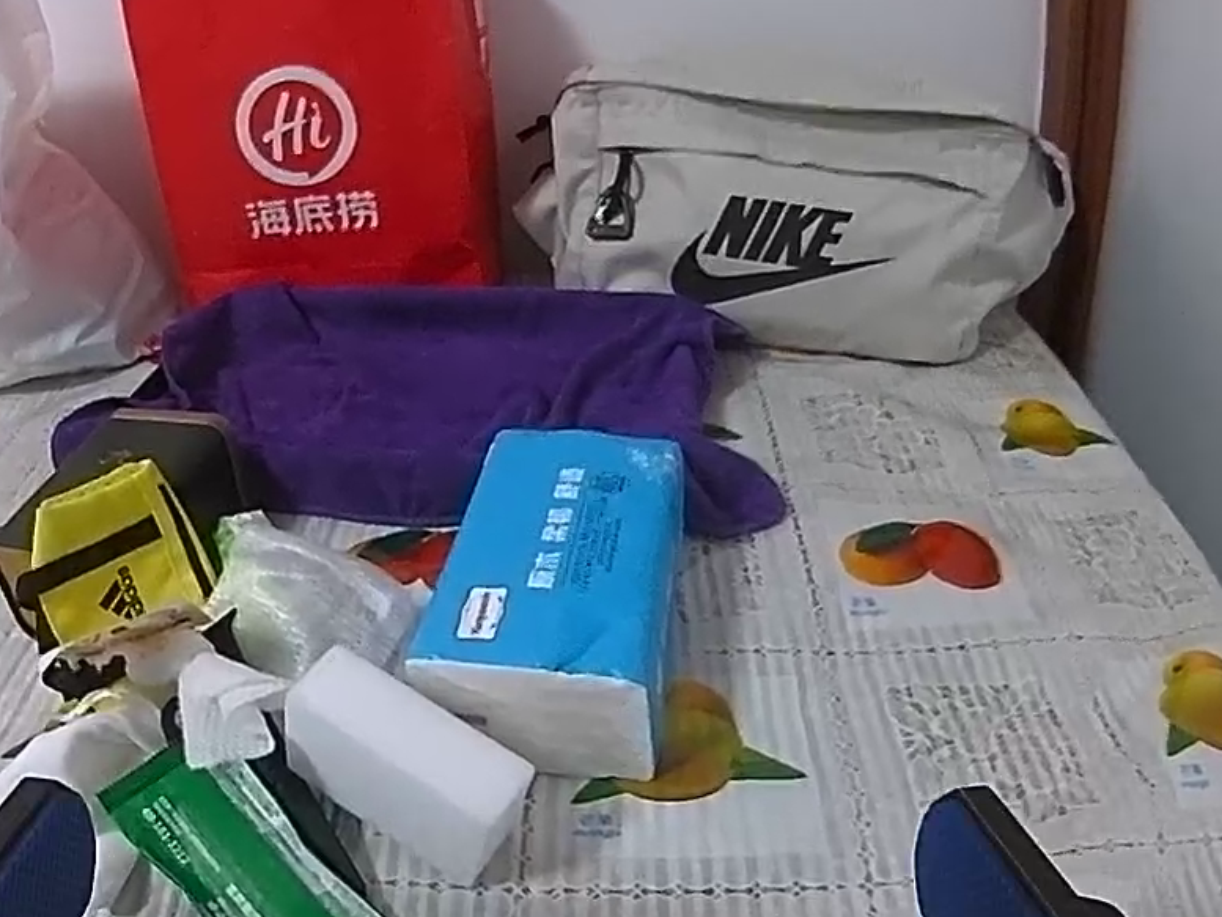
Which lies at a shorter distance from the camera: the white foam block @ column 368, row 736 or the yellow strapped pouch? the white foam block
Need to know how long the white foam block @ column 368, row 736 is before moving on. (in cm) 8 cm
